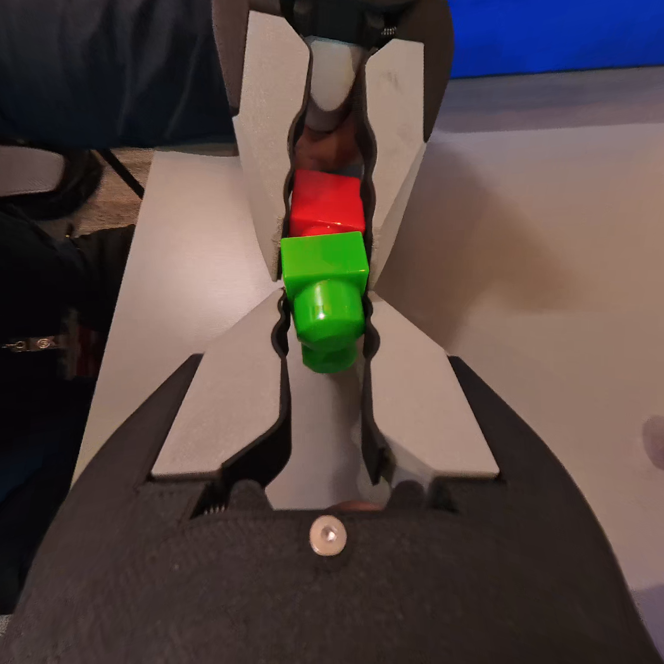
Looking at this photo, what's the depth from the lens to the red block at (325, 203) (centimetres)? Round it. 13cm from the camera.
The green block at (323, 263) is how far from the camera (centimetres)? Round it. Its depth is about 11cm.
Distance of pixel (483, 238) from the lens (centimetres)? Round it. It's roughly 21cm from the lens.
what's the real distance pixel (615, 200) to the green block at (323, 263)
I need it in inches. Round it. Roughly 9in.
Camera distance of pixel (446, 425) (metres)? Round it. 0.07m from the camera.
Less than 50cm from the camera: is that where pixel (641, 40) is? yes
